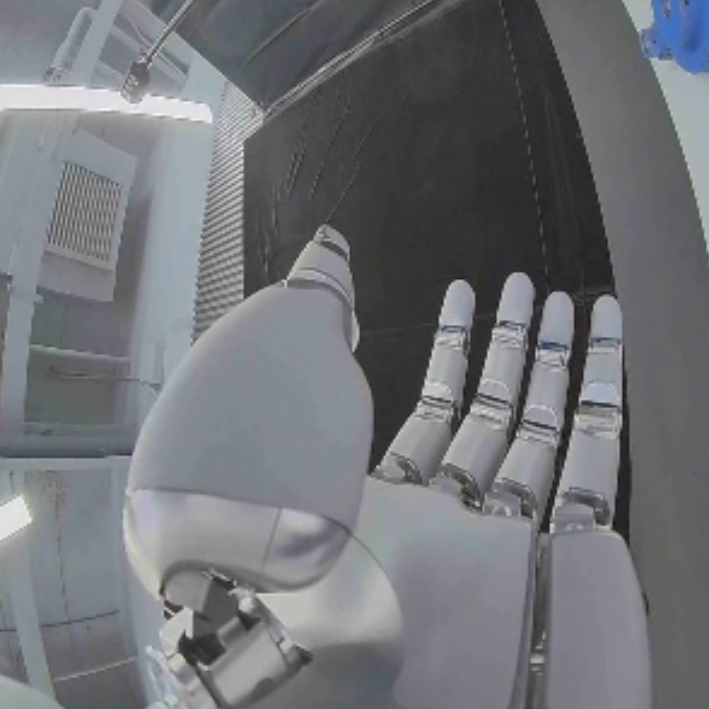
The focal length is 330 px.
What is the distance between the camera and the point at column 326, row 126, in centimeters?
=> 103.4 centimeters.
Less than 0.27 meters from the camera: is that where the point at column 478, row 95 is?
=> No.
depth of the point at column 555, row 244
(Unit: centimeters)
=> 59.0 centimeters.
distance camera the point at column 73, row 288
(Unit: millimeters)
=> 1655 millimeters.
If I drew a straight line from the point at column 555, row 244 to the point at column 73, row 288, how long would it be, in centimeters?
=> 247.3 centimeters.
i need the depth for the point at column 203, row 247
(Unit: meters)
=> 1.683 meters.
